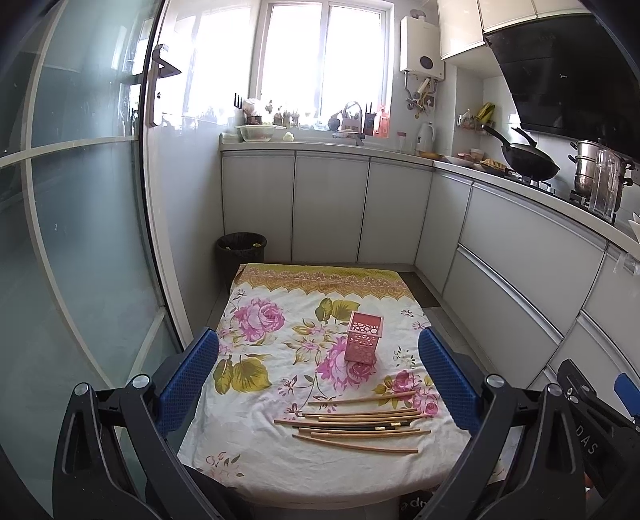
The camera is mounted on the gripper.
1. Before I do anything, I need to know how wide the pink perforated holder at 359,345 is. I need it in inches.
2.7 inches
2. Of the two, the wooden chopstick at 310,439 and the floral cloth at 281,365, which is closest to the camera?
The wooden chopstick
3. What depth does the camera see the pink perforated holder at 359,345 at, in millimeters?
535 millimeters
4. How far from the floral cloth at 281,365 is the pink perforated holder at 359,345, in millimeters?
186 millimeters
